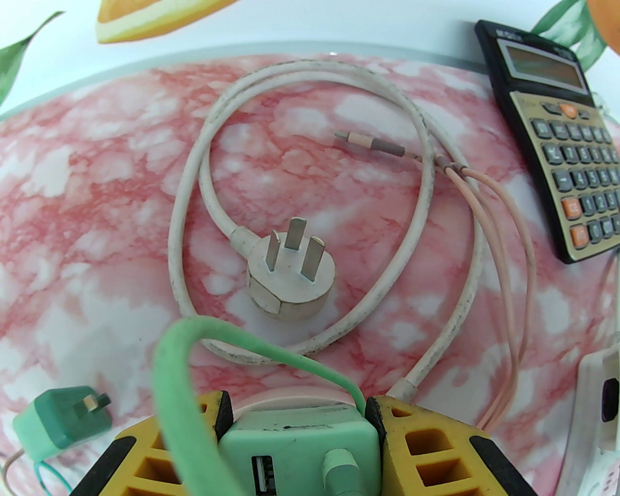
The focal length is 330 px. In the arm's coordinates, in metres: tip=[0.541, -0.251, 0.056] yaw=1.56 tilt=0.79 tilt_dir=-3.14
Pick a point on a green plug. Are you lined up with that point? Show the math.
Green plug: at (296, 443)
Spot straight below the gripper: (283, 400)
Gap right in the picture ≈ 0.004 m
Gap up in the picture ≈ -0.007 m
Picture right, in the arm's axes = (cos(yaw), sin(yaw)) = (cos(1.56), sin(1.56)) = (0.011, 1.000)
Picture up, in the arm's axes = (-sin(yaw), cos(yaw)) = (-1.000, 0.011)
Move = gap right × picture right + gap up × picture up = 0.004 × (0.011, 1.000) + (-0.007) × (-1.000, 0.011) = (0.007, 0.004) m
New position = tip + move = (0.541, -0.251) + (0.007, 0.004) = (0.548, -0.247) m
Length of the move = √(0.007² + 0.004²) = 0.008 m
Lined up (within 0.02 m)? 0.008 < 0.02, so yes
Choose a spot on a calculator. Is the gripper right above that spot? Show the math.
Calculator: at (556, 145)
Spot straight below the gripper: (283, 400)
Gap right in the picture ≈ 0.180 m
Gap up in the picture ≈ 0.127 m
Picture right, in the arm's axes = (cos(yaw), sin(yaw)) = (cos(1.56), sin(1.56)) = (0.011, 1.000)
Picture up, in the arm's axes = (-sin(yaw), cos(yaw)) = (-1.000, 0.011)
Move = gap right × picture right + gap up × picture up = 0.180 × (0.011, 1.000) + 0.127 × (-1.000, 0.011) = (-0.125, 0.181) m
New position = tip + move = (0.541, -0.251) + (-0.125, 0.181) = (0.416, -0.070) m
Length of the move = √((-0.125)² + 0.181²) = 0.220 m
Lined up (within 0.02 m)? 0.220 ≥ 0.02, so no
